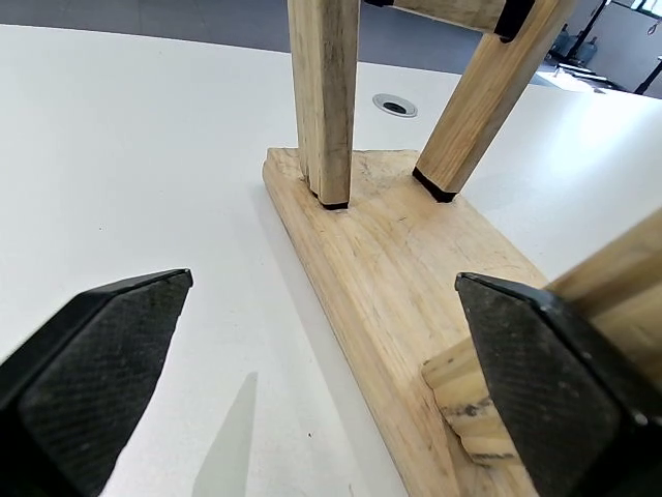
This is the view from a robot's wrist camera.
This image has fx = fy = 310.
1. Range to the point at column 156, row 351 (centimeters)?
8.4 cm
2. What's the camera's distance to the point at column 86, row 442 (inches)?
2.7 in
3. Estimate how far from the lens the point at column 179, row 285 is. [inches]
3.9 in
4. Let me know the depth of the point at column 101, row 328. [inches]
2.6 in
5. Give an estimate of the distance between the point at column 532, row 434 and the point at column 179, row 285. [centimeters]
10.6 cm
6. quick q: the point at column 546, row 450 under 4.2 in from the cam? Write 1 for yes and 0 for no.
1
